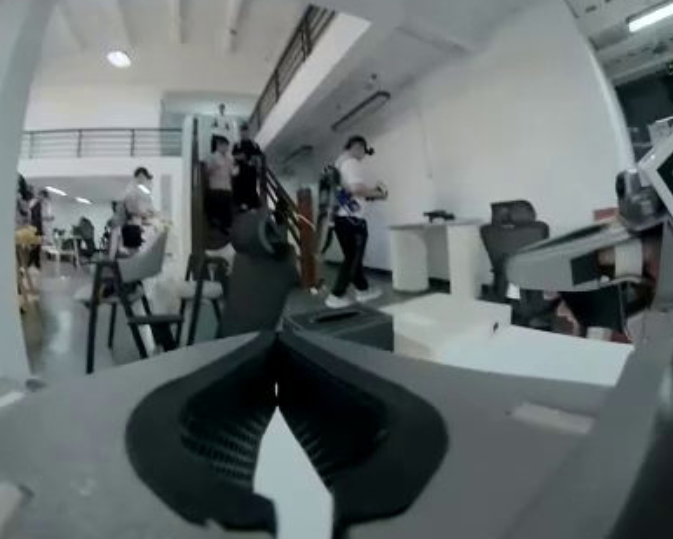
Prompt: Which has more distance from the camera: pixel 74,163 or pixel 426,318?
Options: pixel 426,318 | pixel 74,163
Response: pixel 74,163

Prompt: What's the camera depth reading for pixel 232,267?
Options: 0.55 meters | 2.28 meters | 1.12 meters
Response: 1.12 meters

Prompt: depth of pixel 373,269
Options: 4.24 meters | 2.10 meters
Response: 4.24 meters

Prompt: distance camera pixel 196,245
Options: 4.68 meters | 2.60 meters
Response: 2.60 meters

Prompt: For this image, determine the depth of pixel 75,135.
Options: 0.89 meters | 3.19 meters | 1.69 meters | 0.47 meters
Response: 3.19 meters

